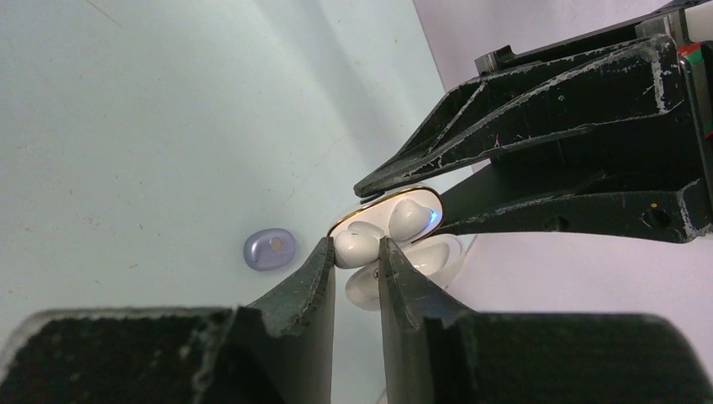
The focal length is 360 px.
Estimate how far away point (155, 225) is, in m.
0.35
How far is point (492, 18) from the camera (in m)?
0.60
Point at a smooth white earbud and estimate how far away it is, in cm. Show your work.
Pixel: (409, 220)
Edge pixels: (391, 213), (422, 229)
Apparent size = √((422 - 391)² + (229 - 213)²) = 35 px
Actual size ≈ 1.5 cm
Distance = focal length × actual size / apparent size = 360 × 1.5 / 35 = 15.4 cm
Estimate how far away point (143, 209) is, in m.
0.34
